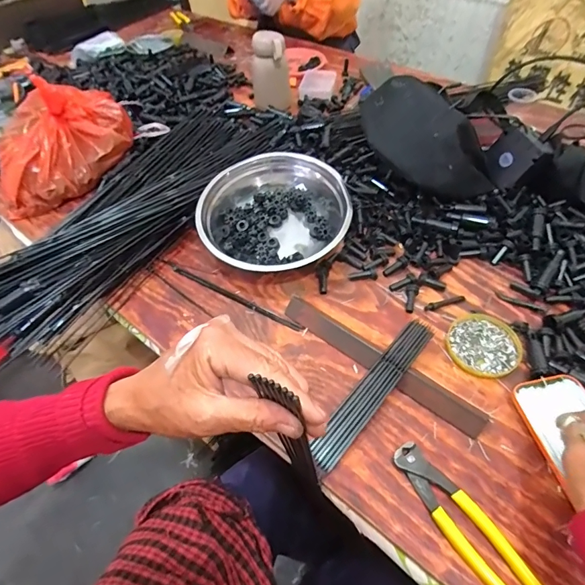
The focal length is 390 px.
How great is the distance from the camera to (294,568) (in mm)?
1009

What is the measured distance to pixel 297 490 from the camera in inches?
23.84

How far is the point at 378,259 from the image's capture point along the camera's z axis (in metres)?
0.583

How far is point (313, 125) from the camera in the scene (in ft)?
2.670

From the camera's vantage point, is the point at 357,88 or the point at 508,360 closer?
the point at 508,360

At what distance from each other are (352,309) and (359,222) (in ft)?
0.541

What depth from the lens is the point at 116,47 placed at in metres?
1.094

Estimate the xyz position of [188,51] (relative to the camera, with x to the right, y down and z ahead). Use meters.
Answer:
(-0.294, -0.682, 1.118)

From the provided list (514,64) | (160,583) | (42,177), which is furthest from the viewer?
(514,64)

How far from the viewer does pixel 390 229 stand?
0.609 m

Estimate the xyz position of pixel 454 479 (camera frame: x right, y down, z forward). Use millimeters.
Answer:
(164, 189, 399)

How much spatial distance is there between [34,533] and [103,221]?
37.79 inches

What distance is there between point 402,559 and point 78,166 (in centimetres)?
75.1

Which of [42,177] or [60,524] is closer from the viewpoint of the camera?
[42,177]

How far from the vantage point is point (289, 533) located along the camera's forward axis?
0.636m

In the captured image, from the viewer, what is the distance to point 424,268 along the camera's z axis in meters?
0.568

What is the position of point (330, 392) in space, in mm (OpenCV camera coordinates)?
(45, 118, 465)

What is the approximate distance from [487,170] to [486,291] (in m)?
0.218

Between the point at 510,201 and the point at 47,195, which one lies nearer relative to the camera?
the point at 510,201

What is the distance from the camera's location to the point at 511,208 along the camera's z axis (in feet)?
1.977

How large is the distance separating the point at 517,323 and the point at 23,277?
0.647 m

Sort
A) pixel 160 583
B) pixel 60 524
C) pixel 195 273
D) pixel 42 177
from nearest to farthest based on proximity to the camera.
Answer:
pixel 160 583 → pixel 195 273 → pixel 42 177 → pixel 60 524

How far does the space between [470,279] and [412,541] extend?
34.9 centimetres
